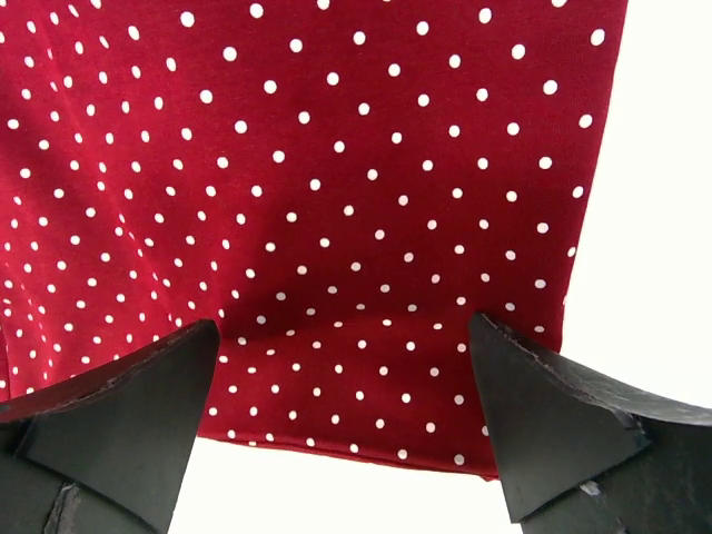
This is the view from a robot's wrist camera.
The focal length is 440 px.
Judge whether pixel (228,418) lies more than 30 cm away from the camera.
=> no
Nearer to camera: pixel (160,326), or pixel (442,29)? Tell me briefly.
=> Should be pixel (442,29).
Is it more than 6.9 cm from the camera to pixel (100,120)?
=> yes
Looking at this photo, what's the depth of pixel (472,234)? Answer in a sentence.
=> It's about 13.0 cm away.
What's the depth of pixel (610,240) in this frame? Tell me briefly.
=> Roughly 12.3 cm from the viewpoint.
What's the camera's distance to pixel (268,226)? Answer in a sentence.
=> I'd estimate 13.9 cm.
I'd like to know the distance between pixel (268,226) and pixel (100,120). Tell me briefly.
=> Close to 6.7 cm.
